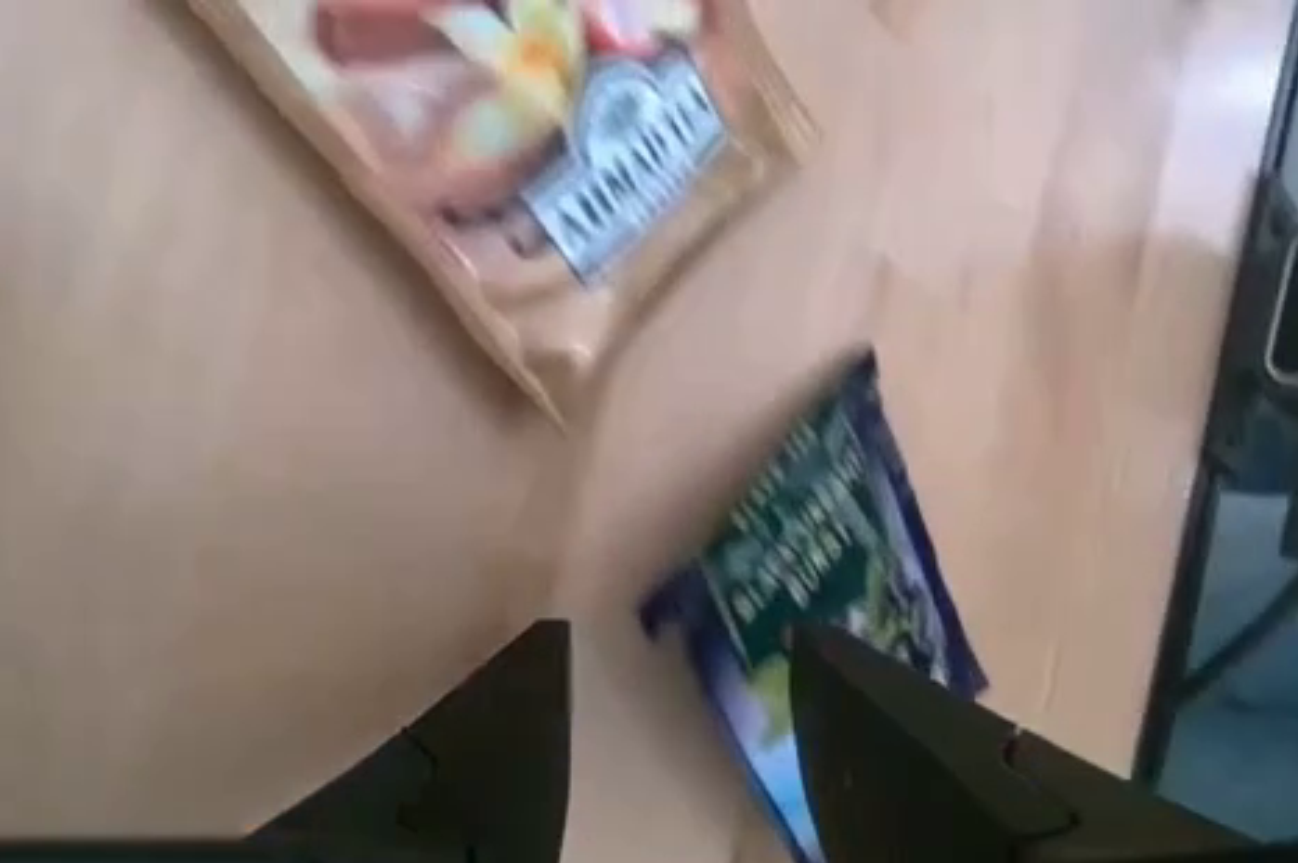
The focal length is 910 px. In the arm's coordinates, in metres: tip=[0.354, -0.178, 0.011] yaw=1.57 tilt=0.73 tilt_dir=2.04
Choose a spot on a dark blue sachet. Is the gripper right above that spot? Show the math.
Dark blue sachet: pixel (823, 602)
Where the gripper would land: (616, 649)
Offset right in the picture ≈ 0.033 m
Offset up in the picture ≈ 0.004 m
Picture right, in the arm's axes = (cos(yaw), sin(yaw)) = (cos(1.57), sin(1.57)) = (0.001, 1.000)
Picture up, in the arm's axes = (-sin(yaw), cos(yaw)) = (-1.000, 0.001)
Move = offset right × picture right + offset up × picture up = 0.033 × (0.001, 1.000) + 0.004 × (-1.000, 0.001) = (-0.004, 0.033) m
New position = tip + move = (0.354, -0.178) + (-0.004, 0.033) = (0.350, -0.145) m
Length of the move = √((-0.004)² + 0.033²) = 0.033 m
Lined up (within 0.02 m)? 0.033 ≥ 0.02, so no
